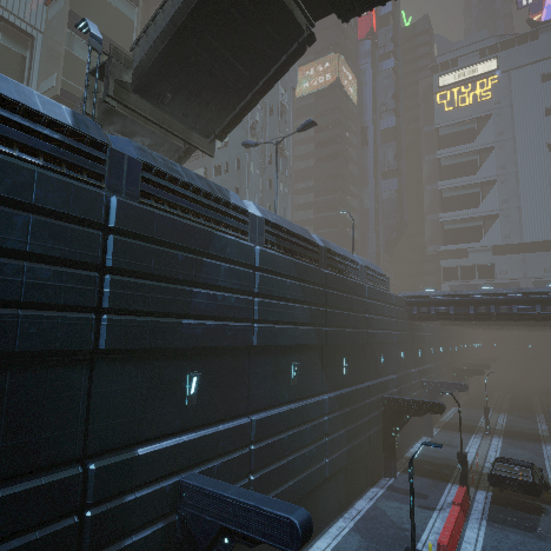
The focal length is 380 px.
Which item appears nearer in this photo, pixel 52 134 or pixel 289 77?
pixel 52 134

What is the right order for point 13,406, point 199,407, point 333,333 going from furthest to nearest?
point 333,333 > point 199,407 > point 13,406

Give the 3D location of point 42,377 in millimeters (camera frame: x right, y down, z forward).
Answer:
(-4641, 2026, 7213)

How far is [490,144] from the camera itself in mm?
67430

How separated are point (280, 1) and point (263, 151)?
102ft

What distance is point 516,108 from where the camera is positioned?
66.2 meters

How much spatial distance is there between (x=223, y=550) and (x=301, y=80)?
73925mm

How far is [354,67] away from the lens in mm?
73383

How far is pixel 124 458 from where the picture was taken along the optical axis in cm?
843

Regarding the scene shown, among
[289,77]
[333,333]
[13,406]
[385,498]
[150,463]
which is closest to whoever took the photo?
[13,406]

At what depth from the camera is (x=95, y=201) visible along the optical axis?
8236mm

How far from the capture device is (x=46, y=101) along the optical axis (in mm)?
8317

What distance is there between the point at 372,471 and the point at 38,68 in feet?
116

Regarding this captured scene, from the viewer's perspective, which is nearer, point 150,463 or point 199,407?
point 150,463

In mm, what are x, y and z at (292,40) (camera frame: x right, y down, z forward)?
(625, -9224, 14922)

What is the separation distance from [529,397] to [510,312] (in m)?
41.9

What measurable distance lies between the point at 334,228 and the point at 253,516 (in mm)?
56538

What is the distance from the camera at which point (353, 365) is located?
21.6m

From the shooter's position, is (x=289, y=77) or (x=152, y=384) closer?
(x=152, y=384)

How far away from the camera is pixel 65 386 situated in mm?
7583

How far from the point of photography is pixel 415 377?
33.0m

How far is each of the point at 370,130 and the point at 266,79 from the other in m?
61.0

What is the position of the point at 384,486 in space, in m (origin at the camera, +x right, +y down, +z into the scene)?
(6.34, 12.45, 22.55)
